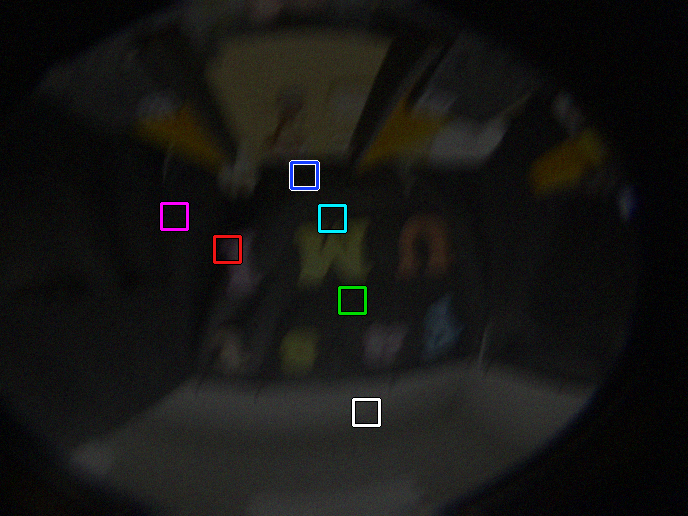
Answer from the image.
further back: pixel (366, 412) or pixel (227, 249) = pixel (366, 412)
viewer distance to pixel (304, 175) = 42.8 inches
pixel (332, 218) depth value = 44.8 inches
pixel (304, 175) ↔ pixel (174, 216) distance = 30.3 inches
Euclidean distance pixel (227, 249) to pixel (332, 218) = 22.6 inches
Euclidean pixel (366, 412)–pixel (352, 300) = 41.4 inches
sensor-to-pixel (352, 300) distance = 47.7 inches
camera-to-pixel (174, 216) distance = 39.5 inches
